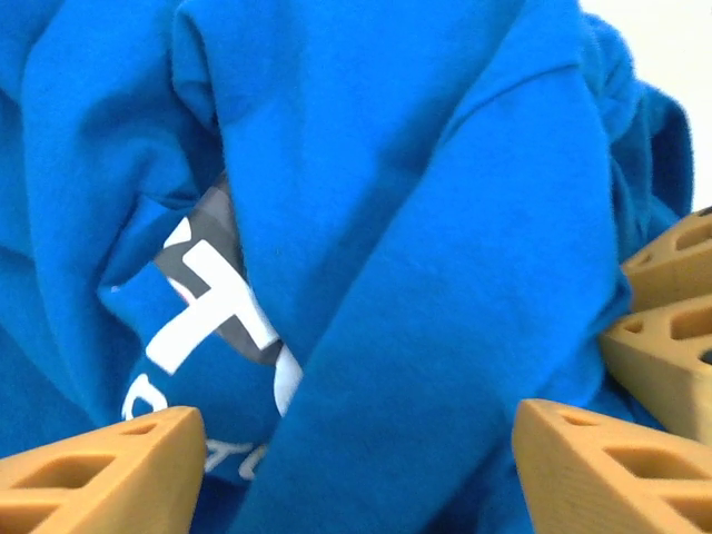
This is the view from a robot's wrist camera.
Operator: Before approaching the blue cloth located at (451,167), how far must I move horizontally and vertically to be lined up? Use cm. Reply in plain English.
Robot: 2.1 centimeters right and 4.9 centimeters up in the gripper's own frame.
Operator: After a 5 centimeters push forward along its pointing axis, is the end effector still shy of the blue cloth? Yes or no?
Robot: no
